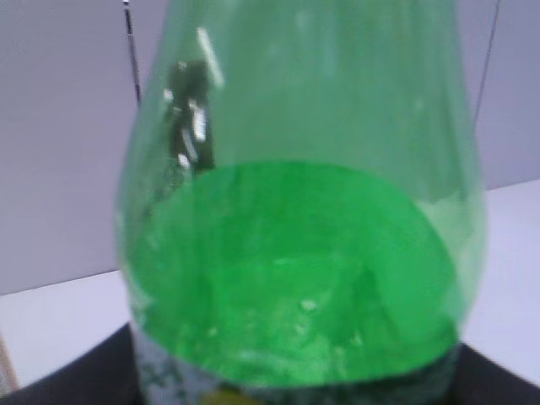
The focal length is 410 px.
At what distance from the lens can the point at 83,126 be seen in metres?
0.32

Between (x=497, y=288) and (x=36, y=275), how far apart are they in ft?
1.30

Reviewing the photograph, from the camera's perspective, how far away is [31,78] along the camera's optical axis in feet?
0.98

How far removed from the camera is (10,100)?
0.30 metres

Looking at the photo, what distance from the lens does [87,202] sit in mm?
350

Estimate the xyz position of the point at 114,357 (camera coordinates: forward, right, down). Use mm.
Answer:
(74, -28, 30)

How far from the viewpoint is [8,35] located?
0.28m

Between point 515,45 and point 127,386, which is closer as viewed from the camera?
point 127,386

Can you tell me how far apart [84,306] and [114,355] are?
300mm

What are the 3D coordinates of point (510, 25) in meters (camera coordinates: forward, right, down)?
(0.420, 0.239, -0.166)

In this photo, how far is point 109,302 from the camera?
1.128ft

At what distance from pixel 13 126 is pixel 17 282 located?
0.14 meters

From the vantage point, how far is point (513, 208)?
48.8 centimetres

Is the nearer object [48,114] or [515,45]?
[48,114]

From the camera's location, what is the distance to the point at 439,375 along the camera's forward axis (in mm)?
70

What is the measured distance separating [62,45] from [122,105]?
2.27 inches

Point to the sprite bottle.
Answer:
[295,253]

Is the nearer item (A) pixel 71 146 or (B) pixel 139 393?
(B) pixel 139 393
